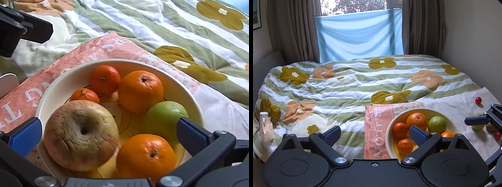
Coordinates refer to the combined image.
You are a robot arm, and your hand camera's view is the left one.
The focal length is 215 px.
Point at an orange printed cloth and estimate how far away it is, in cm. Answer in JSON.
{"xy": [10, 113], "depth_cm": 25.0}
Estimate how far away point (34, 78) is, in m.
0.29
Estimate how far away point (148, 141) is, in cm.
19.0
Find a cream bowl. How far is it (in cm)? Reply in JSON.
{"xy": [59, 79], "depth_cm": 26.6}
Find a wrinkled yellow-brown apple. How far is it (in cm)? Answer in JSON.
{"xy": [81, 135], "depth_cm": 18.3}
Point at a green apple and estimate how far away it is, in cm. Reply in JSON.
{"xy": [164, 119], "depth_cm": 22.0}
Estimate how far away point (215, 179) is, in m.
0.05
